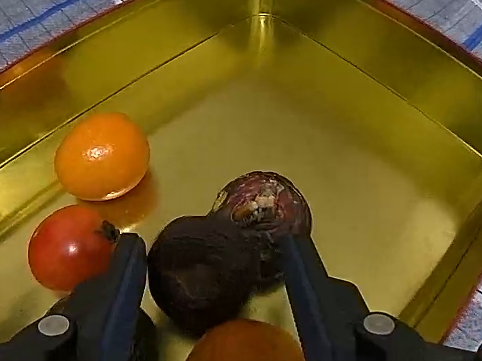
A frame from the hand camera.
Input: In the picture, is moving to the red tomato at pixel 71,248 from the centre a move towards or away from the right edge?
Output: away from
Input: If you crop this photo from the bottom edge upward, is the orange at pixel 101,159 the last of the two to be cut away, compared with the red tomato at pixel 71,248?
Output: yes
